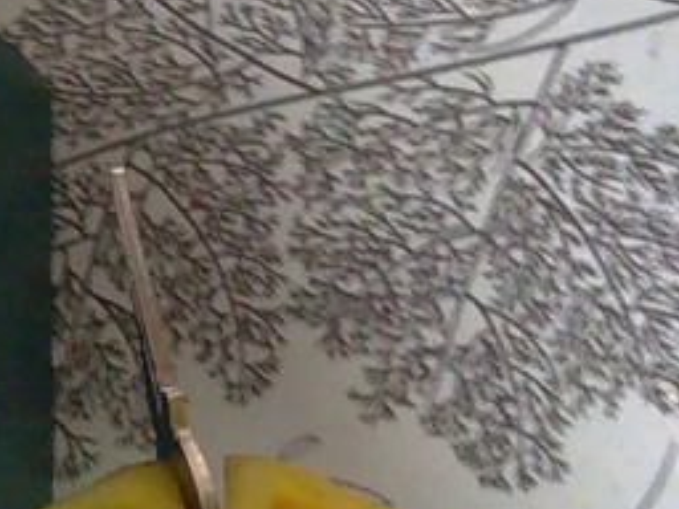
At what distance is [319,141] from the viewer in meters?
0.146

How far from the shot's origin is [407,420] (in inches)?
5.73

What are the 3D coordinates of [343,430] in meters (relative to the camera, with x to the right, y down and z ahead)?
(0.000, 0.023, 0.145)

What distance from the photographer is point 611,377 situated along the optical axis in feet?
0.480

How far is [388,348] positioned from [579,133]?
3.9cm

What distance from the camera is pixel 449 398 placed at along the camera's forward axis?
0.146 m

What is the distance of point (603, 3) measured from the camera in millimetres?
148

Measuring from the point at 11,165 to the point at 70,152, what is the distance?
0.078 feet

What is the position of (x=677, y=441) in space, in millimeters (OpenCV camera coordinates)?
(43, 24, 146)

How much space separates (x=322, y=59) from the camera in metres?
0.147

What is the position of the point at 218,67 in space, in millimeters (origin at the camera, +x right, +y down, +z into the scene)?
(-17, -27, 146)

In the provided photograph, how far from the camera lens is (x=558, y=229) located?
0.147 metres

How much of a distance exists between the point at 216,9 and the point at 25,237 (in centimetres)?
4.4

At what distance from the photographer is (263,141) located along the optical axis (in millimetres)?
146

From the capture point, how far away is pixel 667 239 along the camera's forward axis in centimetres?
14.7

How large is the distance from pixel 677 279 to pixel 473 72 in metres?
0.038

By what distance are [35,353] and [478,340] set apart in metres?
0.059
